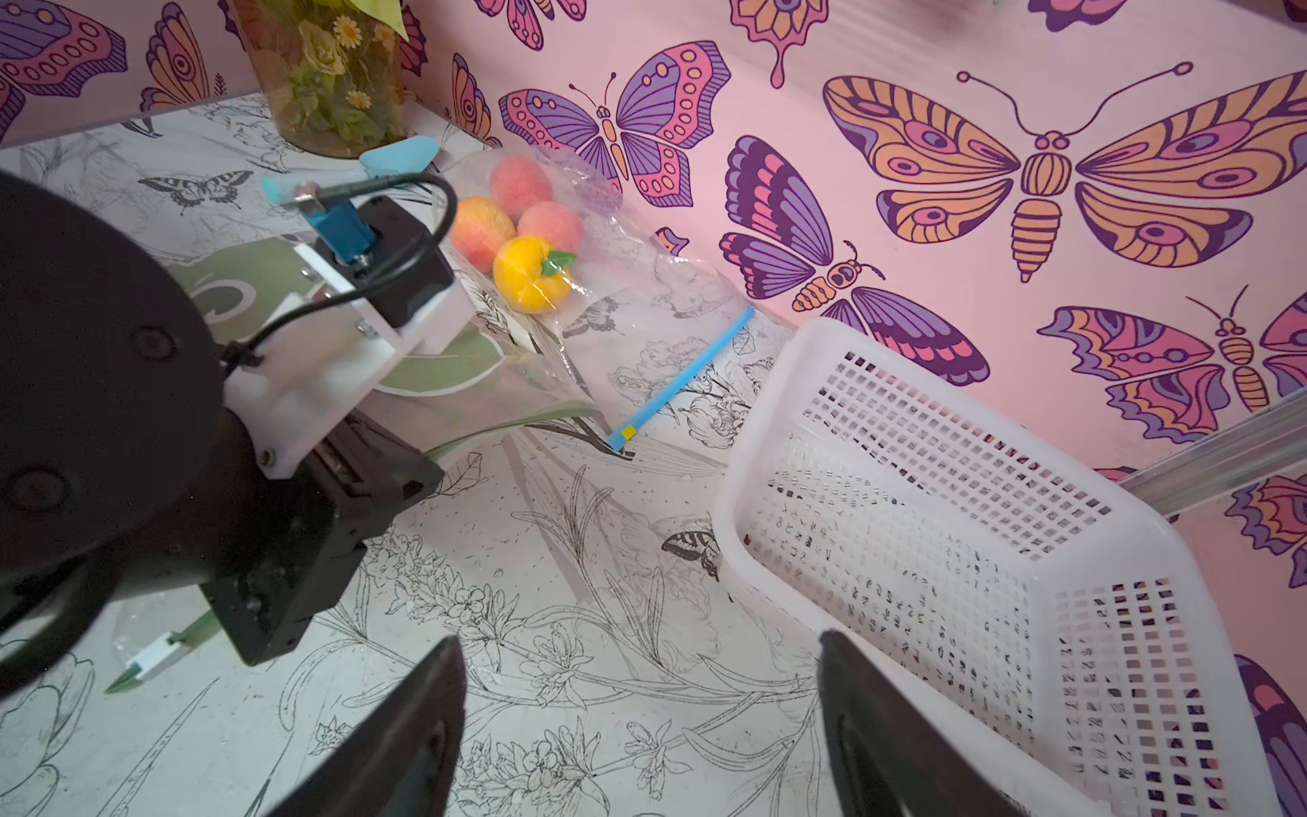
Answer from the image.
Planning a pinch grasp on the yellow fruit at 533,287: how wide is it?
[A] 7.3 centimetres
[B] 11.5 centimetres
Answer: [A]
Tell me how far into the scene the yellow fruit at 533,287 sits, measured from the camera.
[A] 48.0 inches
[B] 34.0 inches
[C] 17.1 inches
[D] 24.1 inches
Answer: [C]
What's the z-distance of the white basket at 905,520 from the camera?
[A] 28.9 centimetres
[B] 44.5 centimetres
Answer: [B]
